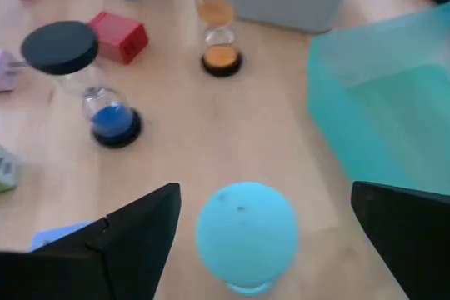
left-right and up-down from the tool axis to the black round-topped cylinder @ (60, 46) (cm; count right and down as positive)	(-12.8, -5.7)
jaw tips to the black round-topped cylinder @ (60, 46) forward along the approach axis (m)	0.087
